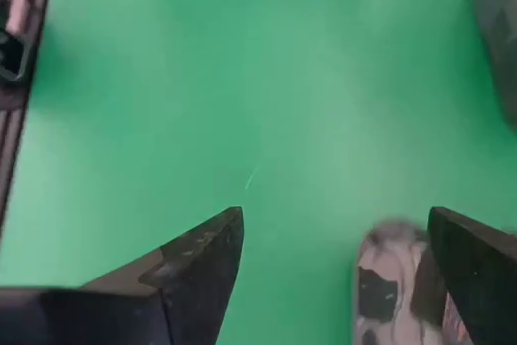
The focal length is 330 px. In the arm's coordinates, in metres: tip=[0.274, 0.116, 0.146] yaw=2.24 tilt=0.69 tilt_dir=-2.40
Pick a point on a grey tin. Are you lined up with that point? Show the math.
Grey tin: at (383, 283)
Spot straight below the gripper: (332, 256)
Gap right in the image ≈ 0.036 m
Gap up in the image ≈ -0.020 m
Image right, in the arm's axes = (cos(yaw), sin(yaw)) = (cos(2.24), sin(2.24)) = (-0.620, 0.784)
Image up, in the arm's axes = (-sin(yaw), cos(yaw)) = (-0.784, -0.620)
Move = gap right · image right + gap up · image up = 0.036 · (-0.620, 0.784) + (-0.020) · (-0.784, -0.620) = (-0.007, 0.041) m
New position = tip + move = (0.274, 0.116) + (-0.007, 0.041) = (0.267, 0.157) m
Distance to move = √((-0.007)² + 0.041²) = 0.042 m
Lined up (within 0.02 m)? 0.042 ≥ 0.02, so no
